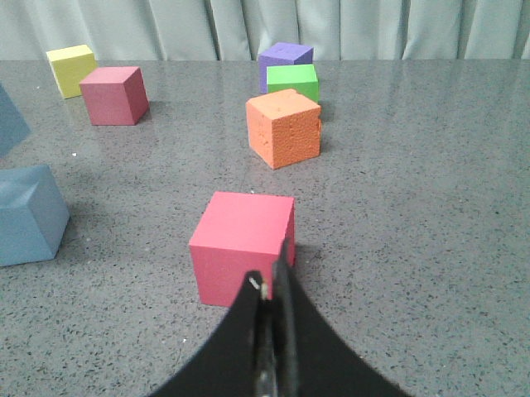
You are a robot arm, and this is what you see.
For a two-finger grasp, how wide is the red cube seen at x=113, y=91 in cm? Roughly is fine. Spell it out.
Eight centimetres.

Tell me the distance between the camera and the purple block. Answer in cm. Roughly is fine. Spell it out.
Fifty-eight centimetres.

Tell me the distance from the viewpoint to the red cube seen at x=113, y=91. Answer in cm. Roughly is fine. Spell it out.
Fifty-three centimetres.

